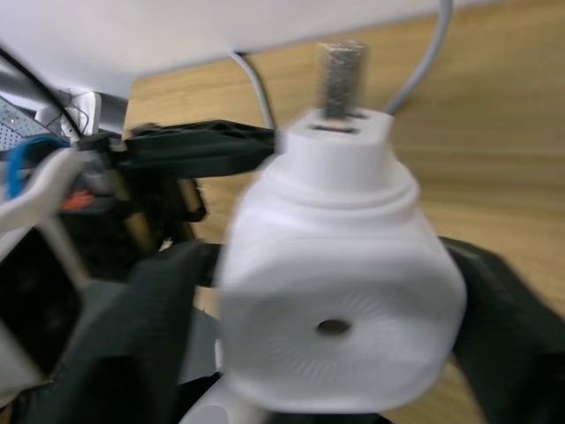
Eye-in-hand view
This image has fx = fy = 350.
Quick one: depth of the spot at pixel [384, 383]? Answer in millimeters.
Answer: Approximately 86 millimeters.
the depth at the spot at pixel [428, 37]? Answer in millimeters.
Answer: Approximately 275 millimeters.
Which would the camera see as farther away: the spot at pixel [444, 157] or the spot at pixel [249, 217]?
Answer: The spot at pixel [444, 157].
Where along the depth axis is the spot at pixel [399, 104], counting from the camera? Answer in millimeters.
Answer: Approximately 288 millimeters.
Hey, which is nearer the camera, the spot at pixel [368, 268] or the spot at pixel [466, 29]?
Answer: The spot at pixel [368, 268].
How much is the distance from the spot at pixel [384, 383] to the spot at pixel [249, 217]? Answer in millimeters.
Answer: Approximately 54 millimeters.
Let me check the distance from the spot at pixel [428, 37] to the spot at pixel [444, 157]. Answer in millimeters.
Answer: Approximately 100 millimeters.
